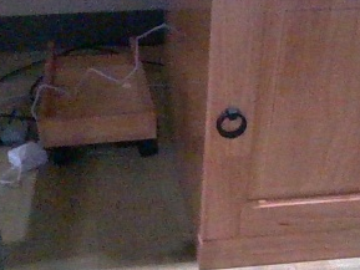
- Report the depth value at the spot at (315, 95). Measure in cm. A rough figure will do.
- The camera is 69 cm from the spot at (315, 95).
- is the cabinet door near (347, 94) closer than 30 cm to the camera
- No
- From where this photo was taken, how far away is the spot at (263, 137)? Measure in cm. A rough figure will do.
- The depth is 71 cm.
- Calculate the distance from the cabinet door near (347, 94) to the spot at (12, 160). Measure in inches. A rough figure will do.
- Roughly 29 in in a straight line.
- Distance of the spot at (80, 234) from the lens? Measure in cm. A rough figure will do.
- It's roughly 92 cm from the lens.
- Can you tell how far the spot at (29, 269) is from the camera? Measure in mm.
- Roughly 840 mm from the viewpoint.
